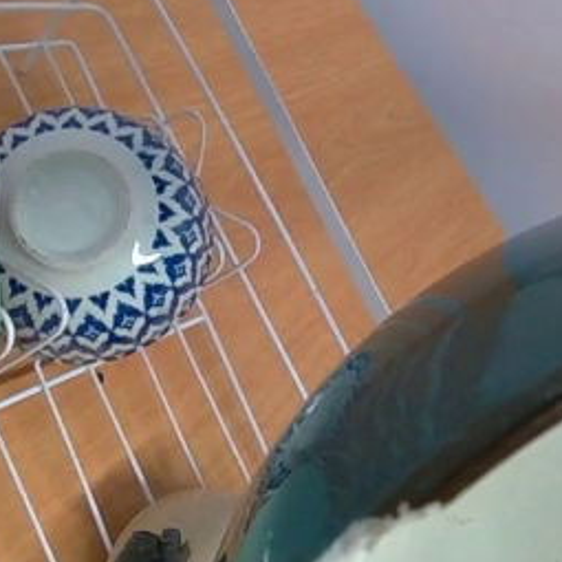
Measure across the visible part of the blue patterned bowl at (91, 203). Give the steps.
True size ≈ 10.5 cm
Edge pixels: (54, 111), (138, 346)
Apparent size = √((138 - 54)² + (346 - 111)²) = 250 px
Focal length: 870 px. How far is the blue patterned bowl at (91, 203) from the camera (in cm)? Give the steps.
Depth = focal length · true size / apparent size = 870 · 10.5 / 250 = 36.5 cm
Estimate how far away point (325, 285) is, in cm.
57.3
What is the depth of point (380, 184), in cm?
66.3
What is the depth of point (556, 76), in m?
0.739
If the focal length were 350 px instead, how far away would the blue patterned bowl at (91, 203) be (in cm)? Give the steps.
Depth = focal length · true size / apparent size = 350 · 10.5 / 250 = 14.7 cm
